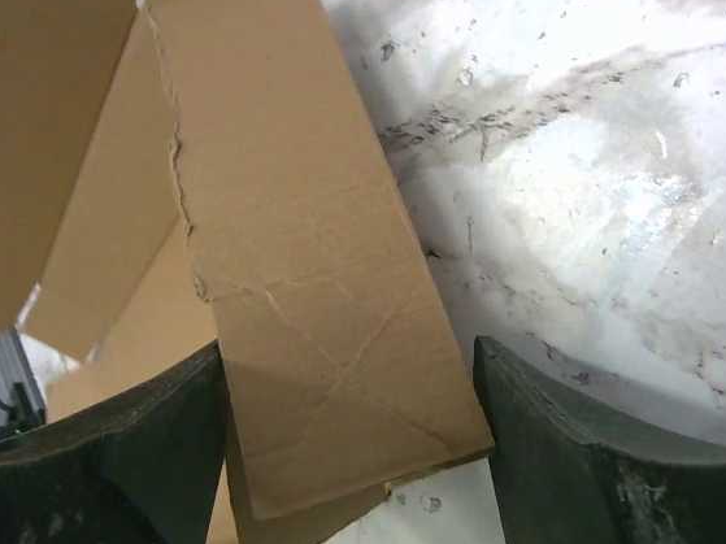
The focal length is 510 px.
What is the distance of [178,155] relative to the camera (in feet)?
0.511

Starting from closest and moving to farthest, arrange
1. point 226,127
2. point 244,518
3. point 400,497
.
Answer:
point 244,518 < point 226,127 < point 400,497

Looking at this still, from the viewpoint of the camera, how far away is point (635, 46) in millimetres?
131

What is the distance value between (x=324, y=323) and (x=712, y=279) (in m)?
0.094

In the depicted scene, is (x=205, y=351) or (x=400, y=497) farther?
(x=400, y=497)

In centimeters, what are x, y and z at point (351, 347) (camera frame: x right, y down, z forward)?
(-0.3, 1.9, 12.8)

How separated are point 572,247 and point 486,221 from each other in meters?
0.030

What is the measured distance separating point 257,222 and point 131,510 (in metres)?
0.082

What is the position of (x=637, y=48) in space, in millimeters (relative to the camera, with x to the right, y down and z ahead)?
(71, -58, 131)

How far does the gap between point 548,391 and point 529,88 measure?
0.319ft

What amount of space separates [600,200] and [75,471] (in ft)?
0.433

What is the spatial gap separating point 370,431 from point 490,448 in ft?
0.093

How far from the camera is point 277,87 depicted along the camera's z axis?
6.49 inches

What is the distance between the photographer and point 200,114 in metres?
0.161

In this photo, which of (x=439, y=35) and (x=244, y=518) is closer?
(x=244, y=518)

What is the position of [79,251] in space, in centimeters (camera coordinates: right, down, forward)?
(-17.0, -1.2, 30.7)

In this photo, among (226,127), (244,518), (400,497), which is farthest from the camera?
(400,497)

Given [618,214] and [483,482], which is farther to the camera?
[483,482]

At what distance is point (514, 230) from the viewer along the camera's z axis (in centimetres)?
15.5

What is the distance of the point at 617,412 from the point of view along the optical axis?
0.285ft

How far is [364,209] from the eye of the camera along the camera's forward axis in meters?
0.146

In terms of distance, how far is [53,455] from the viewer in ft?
0.222

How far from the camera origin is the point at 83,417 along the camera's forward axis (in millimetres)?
90
